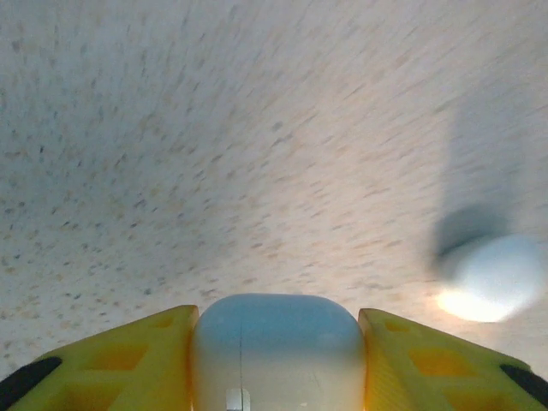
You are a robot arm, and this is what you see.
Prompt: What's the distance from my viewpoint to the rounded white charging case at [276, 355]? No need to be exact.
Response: That's 74mm.

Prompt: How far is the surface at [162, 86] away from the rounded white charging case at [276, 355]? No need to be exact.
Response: Estimated: 151mm.

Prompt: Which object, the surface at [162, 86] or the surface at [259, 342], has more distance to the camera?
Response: Farther: the surface at [162, 86]

